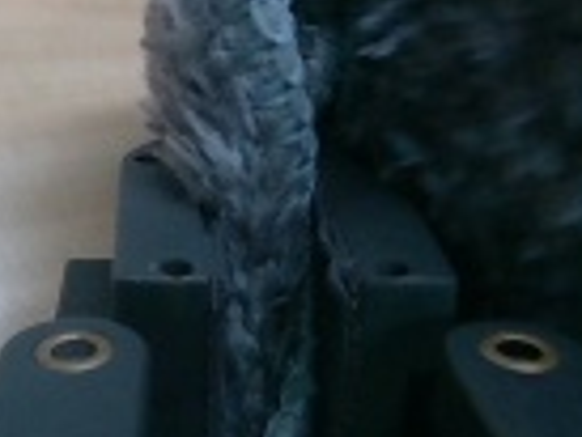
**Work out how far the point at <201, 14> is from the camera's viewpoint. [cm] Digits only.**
10.2

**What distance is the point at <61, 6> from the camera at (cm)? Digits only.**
18.2

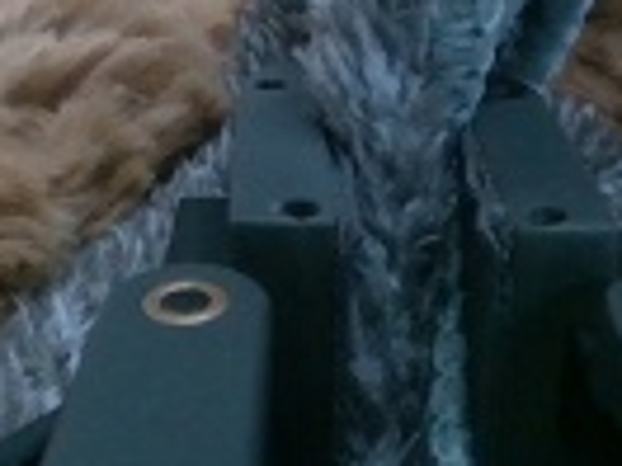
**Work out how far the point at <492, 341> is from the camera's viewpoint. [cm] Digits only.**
8.6

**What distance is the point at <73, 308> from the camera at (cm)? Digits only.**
12.1

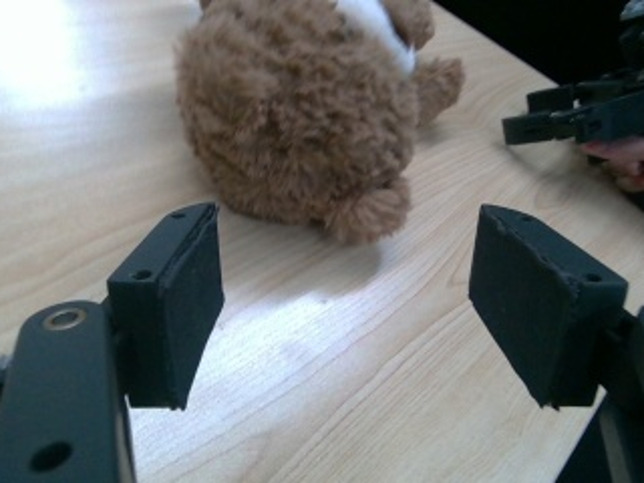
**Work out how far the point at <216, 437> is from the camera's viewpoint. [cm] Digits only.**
17.9

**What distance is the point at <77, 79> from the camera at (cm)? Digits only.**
30.0

